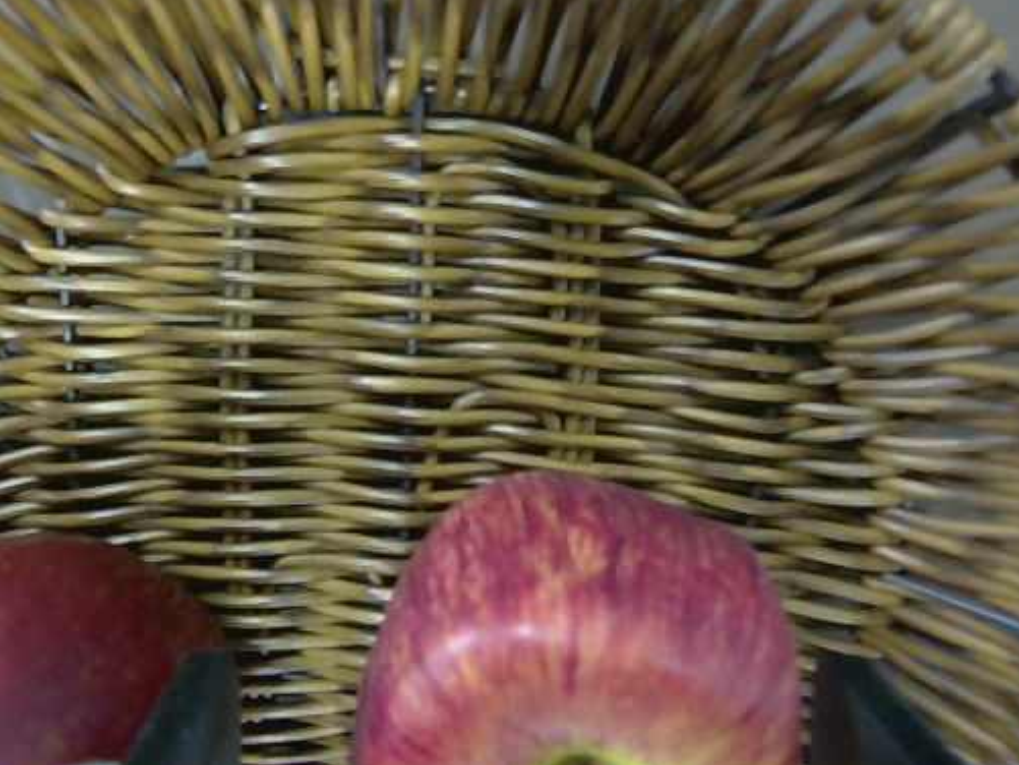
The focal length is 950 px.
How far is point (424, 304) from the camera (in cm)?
18.8
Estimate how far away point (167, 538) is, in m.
0.20
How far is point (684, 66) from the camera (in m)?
0.17
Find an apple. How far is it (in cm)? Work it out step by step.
Location: (580, 666)
Edge pixels: (369, 666), (796, 666)
Span in pixels = 796 - 369 = 427 px
True span ≈ 6.4 cm
Depth = focal length · true span / span in pixels = 950 · 6.4 / 427 = 14.2 cm
